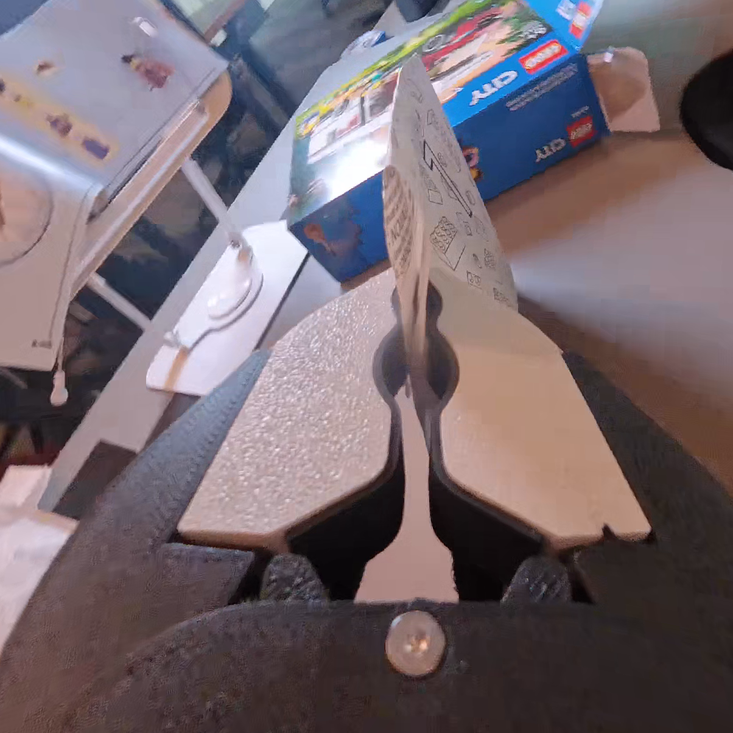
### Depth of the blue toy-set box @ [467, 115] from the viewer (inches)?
13.3 in

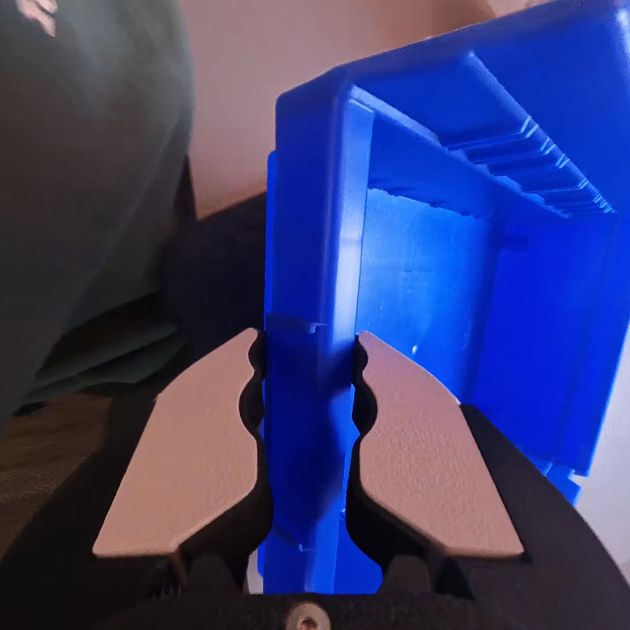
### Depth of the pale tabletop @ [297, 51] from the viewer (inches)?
14.2 in

